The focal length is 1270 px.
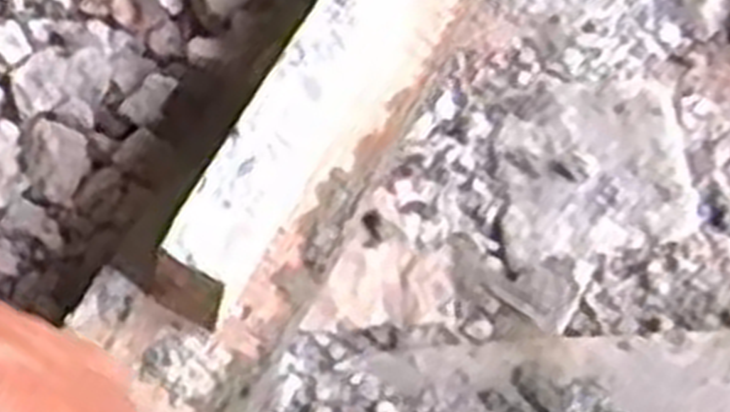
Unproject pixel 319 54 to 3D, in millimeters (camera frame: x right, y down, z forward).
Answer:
(-23, -75, 637)

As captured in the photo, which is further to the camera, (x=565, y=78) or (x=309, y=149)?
(x=565, y=78)

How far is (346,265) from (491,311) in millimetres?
75

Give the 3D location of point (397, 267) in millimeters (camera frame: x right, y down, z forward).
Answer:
(16, 31, 661)

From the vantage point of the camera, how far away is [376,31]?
67.8 centimetres

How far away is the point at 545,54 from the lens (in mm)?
743

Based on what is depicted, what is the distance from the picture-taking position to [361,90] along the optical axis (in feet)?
2.170

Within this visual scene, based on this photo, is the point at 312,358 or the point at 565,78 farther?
the point at 565,78

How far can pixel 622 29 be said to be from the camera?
0.757 m

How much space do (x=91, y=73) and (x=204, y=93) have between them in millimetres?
71

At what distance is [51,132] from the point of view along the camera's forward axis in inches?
27.79

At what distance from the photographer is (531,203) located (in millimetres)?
682

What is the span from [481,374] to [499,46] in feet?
0.689

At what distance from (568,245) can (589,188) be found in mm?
36

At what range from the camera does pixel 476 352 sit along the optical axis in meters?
0.637

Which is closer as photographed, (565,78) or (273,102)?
(273,102)

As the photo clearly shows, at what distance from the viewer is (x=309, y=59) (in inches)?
25.00

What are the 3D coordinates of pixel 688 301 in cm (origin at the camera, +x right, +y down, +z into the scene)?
(15.4, 4.5, 64.2)

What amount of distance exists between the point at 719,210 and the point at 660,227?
0.035 metres

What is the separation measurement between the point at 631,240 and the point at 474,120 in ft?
0.363

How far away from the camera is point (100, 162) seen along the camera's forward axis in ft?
2.284
